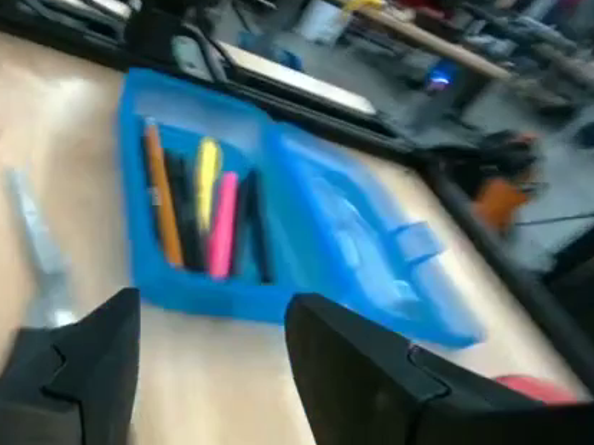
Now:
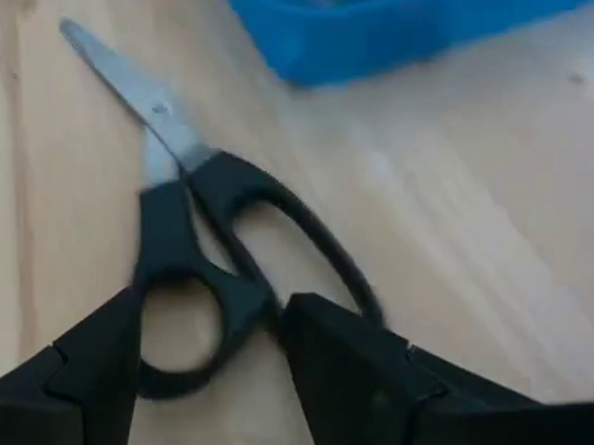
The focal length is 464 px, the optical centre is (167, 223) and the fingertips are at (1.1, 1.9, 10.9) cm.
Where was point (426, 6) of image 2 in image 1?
[228, 296]
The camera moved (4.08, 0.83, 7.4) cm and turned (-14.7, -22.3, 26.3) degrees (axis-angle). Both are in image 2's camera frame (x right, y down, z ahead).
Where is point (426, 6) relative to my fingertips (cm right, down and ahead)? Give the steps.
In image 1: (228, 296)
Lens distortion: small
With the camera's turn undone = (228, 296) rotated by (14.7, 22.3, -26.3) degrees = (429, 95)
Parallax in y = 95 − 6 = 89 px
Pixels from centre = 95 − 223 = -128 px
Depth = (focal length × move down − pixels from centre × move ahead) / parallax = (464 × 0.83 − (-128) × 7.4) / 89 = (385.12 − (-947.2)) / 89 = 1332.32 / 89 = 15.0 cm
Right of the camera ≈ 8.5 cm
Down from the camera ≈ -7.1 cm
Offset = (right, down, depth) − fingertips = (8.5, -7.1, 15.0) − (1.1, 1.9, 10.9) = (7.4, -9.0, 4.1) cm
Would the fingertips close on that exact spot? no
